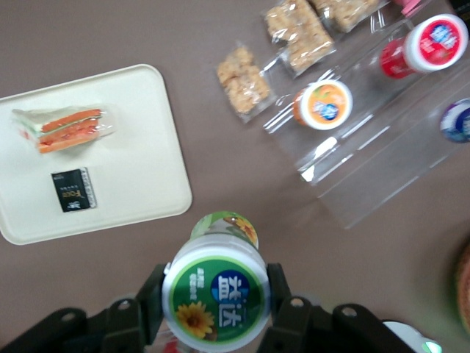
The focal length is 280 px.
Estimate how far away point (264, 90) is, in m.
0.420
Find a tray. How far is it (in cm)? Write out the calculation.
Position in the image: (134, 165)
Opposite edges: (70, 82), (99, 229)
Apparent span = √((99 − 70)² + (229 − 82)²) = 150 px
True span ≈ 26.7 cm
Distance from the camera = focal length × true span / apparent span = 280 × 26.7 / 150 = 49.8 cm
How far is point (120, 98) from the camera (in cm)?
48.7
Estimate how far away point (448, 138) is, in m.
0.327
